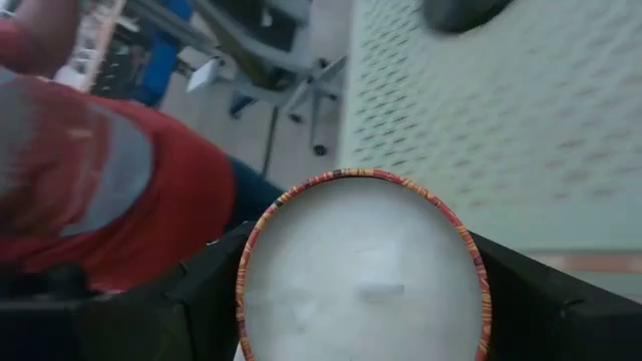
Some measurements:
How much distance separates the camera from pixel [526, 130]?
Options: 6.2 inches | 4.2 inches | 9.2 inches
6.2 inches
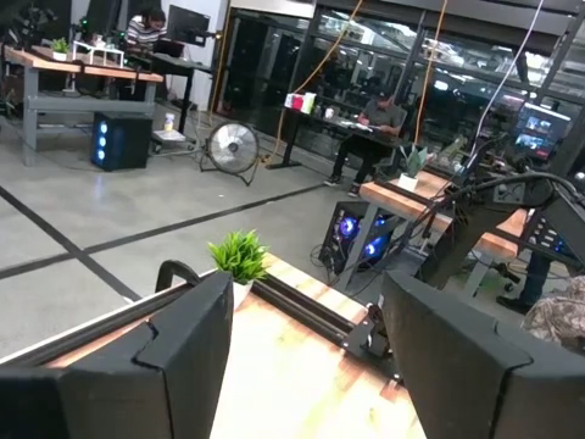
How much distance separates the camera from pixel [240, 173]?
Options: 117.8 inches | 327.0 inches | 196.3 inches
196.3 inches
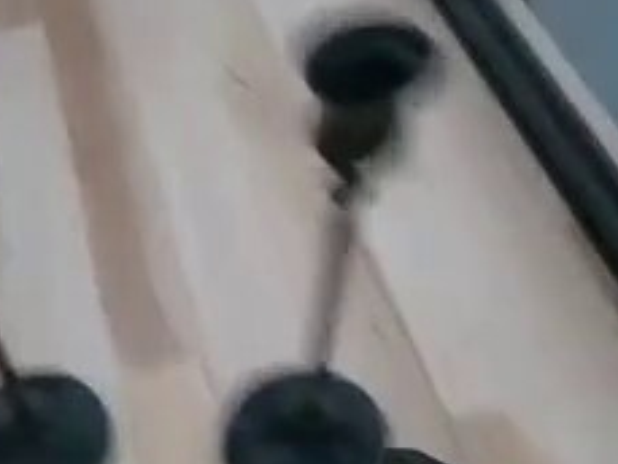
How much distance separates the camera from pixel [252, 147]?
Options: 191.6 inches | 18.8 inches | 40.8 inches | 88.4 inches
18.8 inches
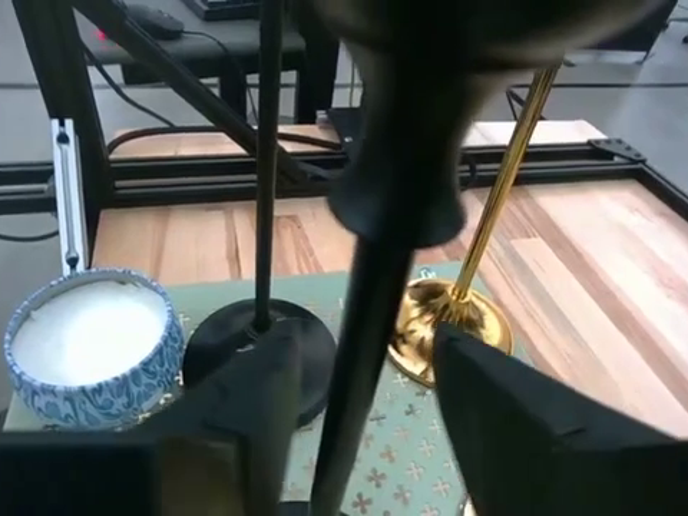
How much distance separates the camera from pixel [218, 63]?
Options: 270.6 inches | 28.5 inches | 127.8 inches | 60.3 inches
28.5 inches
